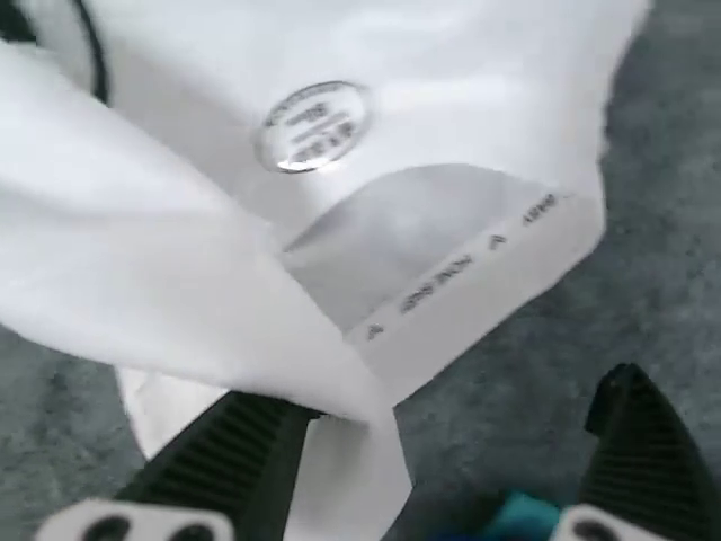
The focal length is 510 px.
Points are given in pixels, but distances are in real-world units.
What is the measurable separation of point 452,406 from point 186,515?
12.4cm

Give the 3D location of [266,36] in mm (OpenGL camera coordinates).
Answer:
(-29, 64, -140)

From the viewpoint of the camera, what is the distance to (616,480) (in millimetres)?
83

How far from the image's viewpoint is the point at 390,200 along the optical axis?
0.159 meters

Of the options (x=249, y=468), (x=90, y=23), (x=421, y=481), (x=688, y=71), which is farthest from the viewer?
(x=421, y=481)

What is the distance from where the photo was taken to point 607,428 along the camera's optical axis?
95mm

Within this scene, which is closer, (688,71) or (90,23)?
(90,23)

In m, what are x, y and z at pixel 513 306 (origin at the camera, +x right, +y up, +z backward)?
(0.049, -0.012, -0.176)

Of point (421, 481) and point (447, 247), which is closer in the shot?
point (447, 247)

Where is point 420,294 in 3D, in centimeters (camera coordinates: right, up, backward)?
(1.6, -0.8, -16.9)

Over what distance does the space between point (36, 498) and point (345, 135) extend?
155mm

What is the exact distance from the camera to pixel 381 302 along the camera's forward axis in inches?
6.59

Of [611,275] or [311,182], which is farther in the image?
[611,275]

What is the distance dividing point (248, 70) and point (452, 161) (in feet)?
0.215

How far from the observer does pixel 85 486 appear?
16.8cm

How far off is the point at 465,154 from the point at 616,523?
11.3cm

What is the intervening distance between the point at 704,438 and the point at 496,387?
10.0 cm

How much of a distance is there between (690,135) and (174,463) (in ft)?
0.591

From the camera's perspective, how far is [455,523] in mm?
200

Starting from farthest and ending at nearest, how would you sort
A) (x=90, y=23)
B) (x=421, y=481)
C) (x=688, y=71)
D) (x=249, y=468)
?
1. (x=421, y=481)
2. (x=688, y=71)
3. (x=90, y=23)
4. (x=249, y=468)

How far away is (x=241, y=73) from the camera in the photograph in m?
0.141

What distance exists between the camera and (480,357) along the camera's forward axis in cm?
18.0

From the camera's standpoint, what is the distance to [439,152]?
0.515 feet
